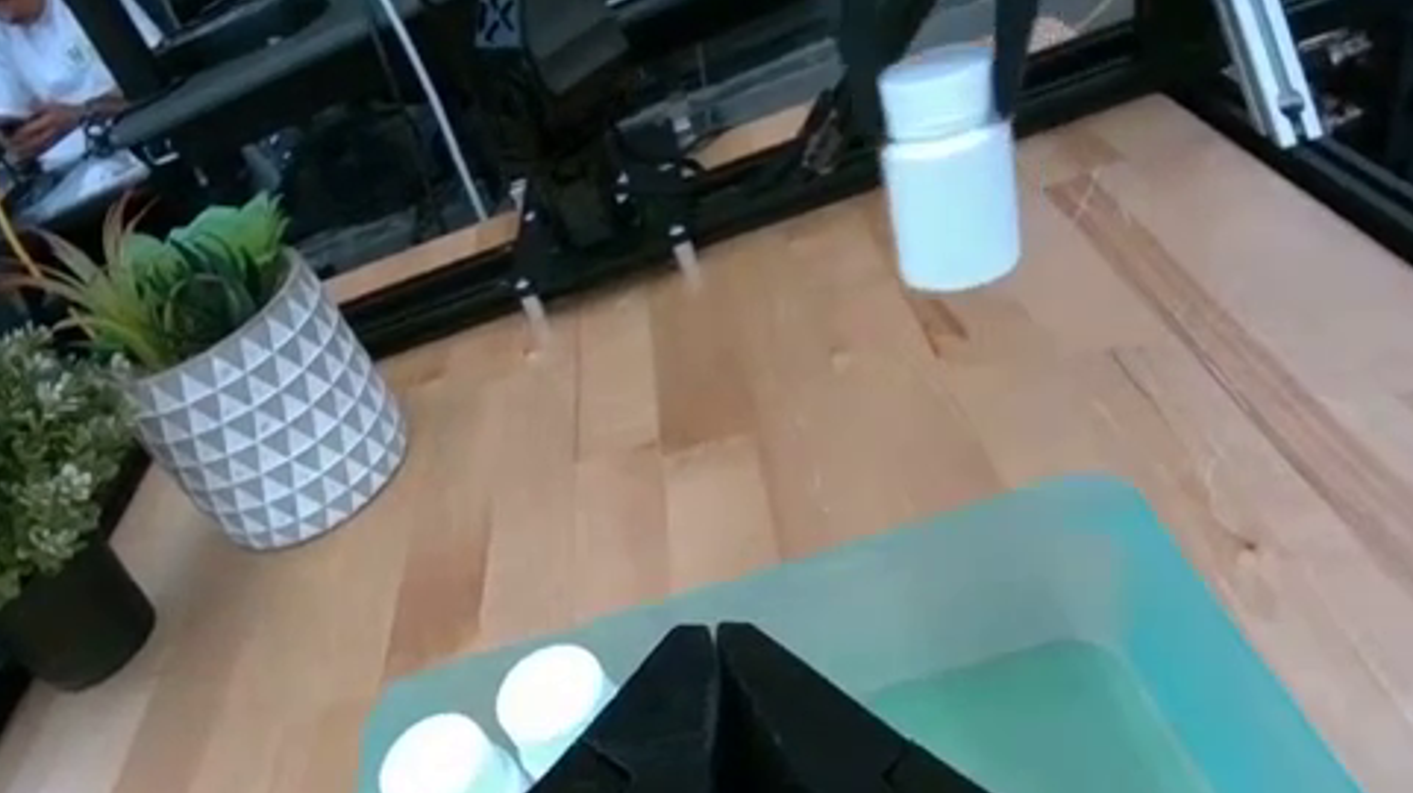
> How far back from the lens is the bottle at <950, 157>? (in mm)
305 millimeters
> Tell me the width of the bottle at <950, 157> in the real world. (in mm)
42 millimeters
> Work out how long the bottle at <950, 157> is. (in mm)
78 millimeters
